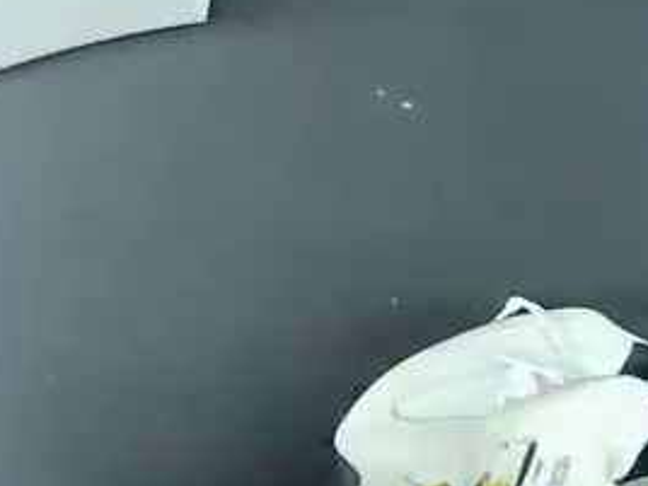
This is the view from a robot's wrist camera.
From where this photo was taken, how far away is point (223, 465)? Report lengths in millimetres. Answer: 247 millimetres
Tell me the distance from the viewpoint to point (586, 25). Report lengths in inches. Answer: 9.7 inches
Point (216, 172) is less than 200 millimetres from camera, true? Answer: no
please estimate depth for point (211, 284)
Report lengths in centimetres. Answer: 25.6 centimetres
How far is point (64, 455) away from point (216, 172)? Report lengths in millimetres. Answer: 188 millimetres
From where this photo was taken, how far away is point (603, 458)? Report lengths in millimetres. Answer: 125 millimetres
